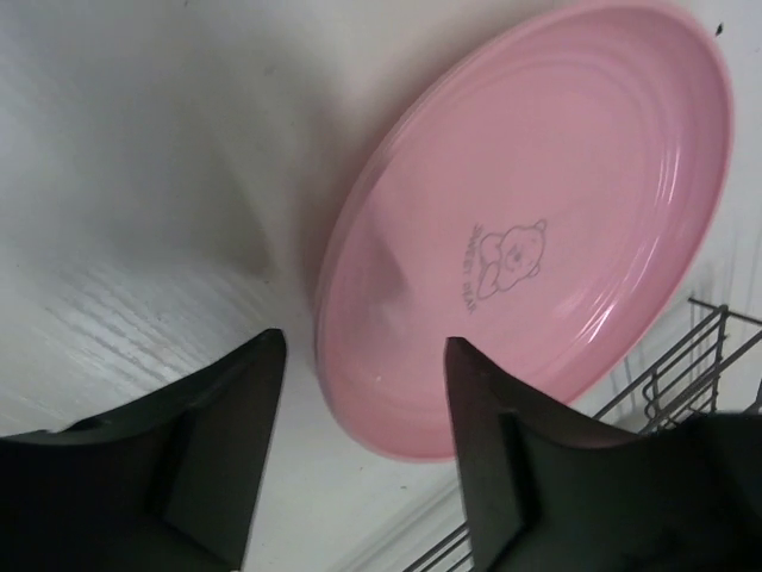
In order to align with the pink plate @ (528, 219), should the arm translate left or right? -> right
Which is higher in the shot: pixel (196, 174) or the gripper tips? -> pixel (196, 174)
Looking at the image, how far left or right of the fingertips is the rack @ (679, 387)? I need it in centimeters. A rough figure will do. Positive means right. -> 26
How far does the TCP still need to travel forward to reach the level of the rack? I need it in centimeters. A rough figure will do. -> 11
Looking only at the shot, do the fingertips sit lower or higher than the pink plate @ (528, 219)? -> lower
